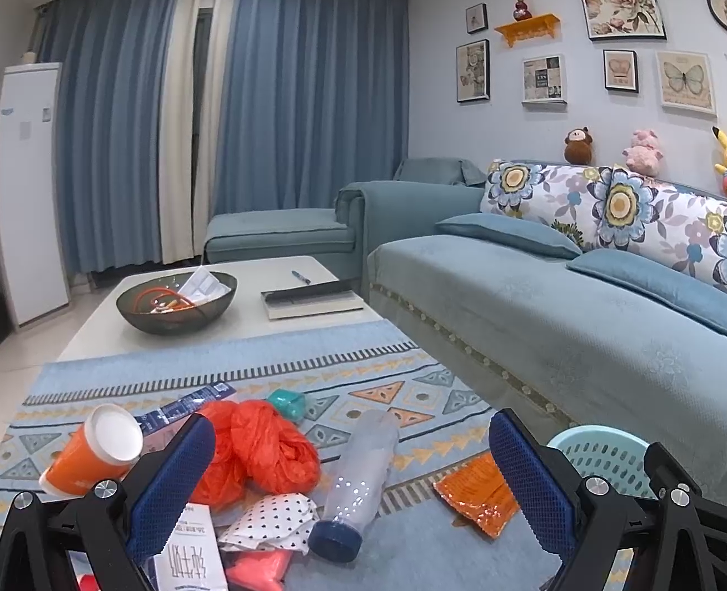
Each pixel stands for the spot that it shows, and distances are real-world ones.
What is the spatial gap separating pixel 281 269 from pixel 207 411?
81.4 centimetres

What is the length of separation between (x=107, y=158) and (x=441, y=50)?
100.81 inches

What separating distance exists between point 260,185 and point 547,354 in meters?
2.26

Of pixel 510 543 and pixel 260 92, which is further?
pixel 260 92

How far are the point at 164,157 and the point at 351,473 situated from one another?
96.89 inches

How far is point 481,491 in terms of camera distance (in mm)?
280

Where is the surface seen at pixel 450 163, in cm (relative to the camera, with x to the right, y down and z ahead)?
(57.7, -88.2, 210.9)

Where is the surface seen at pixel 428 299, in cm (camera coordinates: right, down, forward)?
(22.2, 1.4, 116.4)

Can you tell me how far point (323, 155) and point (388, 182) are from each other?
1128 mm

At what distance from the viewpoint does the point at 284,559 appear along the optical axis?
0.649 ft

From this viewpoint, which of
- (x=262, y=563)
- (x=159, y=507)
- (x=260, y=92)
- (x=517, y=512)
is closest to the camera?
(x=159, y=507)

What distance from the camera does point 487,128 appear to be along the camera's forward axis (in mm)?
1900

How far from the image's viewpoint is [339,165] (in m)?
2.56

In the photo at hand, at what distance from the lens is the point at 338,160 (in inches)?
100.11

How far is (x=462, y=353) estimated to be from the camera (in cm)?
102.3

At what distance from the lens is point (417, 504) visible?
0.912ft

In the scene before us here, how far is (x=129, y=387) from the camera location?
42.0 cm

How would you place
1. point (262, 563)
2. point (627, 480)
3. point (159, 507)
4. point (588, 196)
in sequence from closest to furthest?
point (159, 507) < point (262, 563) < point (627, 480) < point (588, 196)

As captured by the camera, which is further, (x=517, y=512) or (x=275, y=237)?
(x=275, y=237)

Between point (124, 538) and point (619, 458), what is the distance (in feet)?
2.16

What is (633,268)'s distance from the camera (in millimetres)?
819

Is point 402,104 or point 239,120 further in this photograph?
point 402,104

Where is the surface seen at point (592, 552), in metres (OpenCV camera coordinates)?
(0.045, 0.048, 0.040)
